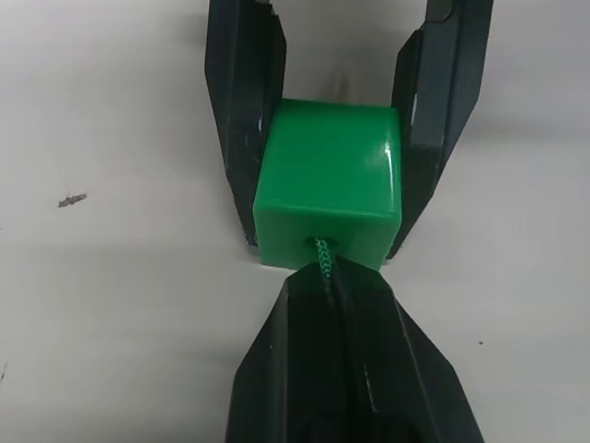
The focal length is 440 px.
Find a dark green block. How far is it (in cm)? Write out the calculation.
Position in the image: (330, 183)
Edges: (257, 184), (400, 184)
Size in pixels = 400 - 257 = 143 px
Real size ≈ 2.9 cm
Depth = focal length · real size / size in pixels = 440 · 2.9 / 143 = 8.9 cm
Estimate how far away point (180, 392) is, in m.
0.097
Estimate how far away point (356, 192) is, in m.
0.088
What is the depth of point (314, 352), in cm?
6.4
